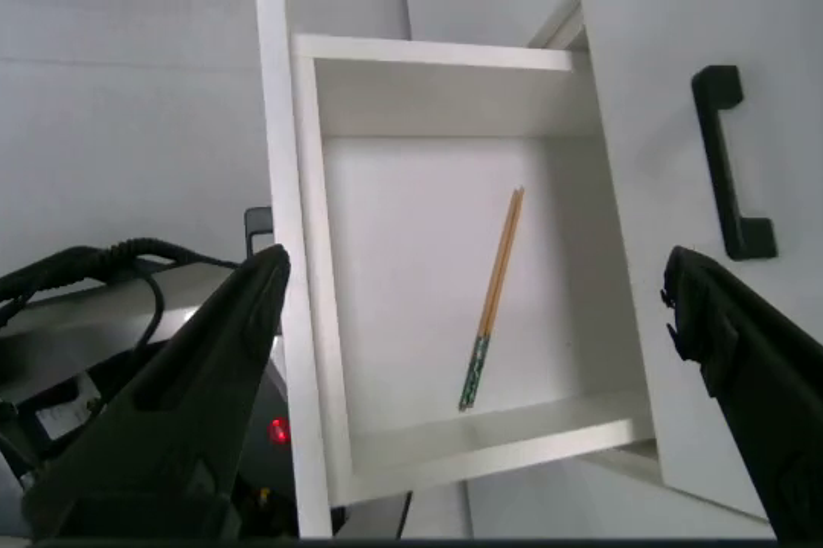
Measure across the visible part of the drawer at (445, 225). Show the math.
Real size ≈ 31.8 cm
Edges: (424, 43), (476, 476)
Size in the image = √((476 − 424)² + (476 − 43)²) = 436 px
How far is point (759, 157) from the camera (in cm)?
23.7
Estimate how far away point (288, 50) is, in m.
0.305
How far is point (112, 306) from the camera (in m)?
0.534
